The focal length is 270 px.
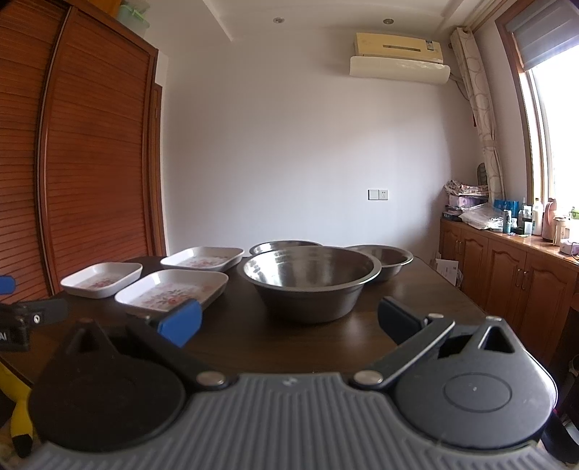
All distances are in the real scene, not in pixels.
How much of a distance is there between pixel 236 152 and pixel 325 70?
1.08 meters

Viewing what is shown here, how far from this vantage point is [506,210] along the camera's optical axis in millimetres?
1311

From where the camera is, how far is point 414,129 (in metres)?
2.04

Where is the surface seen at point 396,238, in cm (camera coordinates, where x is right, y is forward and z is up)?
(91.1, 224.3, -1.0)

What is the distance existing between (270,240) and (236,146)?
2.871ft

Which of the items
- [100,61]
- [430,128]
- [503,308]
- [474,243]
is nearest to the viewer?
[100,61]

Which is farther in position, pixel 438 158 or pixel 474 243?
pixel 438 158

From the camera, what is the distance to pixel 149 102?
47.18 inches

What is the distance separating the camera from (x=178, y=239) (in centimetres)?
237.8

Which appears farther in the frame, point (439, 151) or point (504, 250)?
point (439, 151)

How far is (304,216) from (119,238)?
1518 mm

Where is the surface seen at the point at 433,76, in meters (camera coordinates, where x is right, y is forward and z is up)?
(1.228, 1.776, 1.405)

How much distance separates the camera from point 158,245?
56.01 inches

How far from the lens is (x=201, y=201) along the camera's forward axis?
2.29m

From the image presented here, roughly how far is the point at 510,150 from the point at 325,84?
1.59 meters

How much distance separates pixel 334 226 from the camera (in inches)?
89.06

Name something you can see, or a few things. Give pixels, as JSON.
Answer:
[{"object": "big bowl", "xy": [309, 280]}]

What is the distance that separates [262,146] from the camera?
217.0cm
